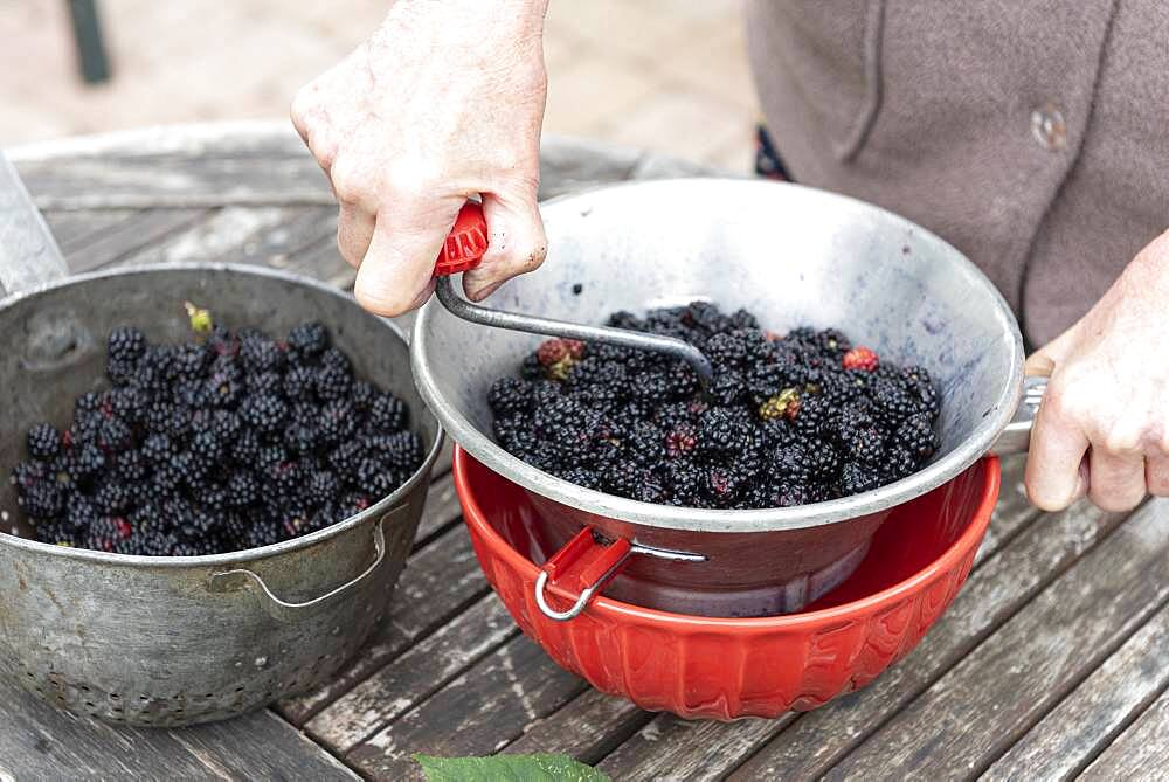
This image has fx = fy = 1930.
The picture puts the metal clamp on bowl at (x=593, y=568) at a depth of 0.718 m.
The actual length of the metal bowl at (x=784, y=291) is close to 0.268 m.
In the real world, the longest dimension of the metal clamp on bowl at (x=593, y=568) is about 0.063 m.
The maximum extent of the pile of blackberries at (x=727, y=428) is roughly 0.183 m.
The metal bowl at (x=784, y=291) and the red ceramic bowl at (x=745, y=645) differ in depth, and the closer of them is the red ceramic bowl.
The z-distance from the camera to the pile of blackberries at (x=727, y=428) is 0.783 m.
Between the red ceramic bowl at (x=745, y=645) and the pile of blackberries at (x=727, y=428), the distance is 0.095 m.
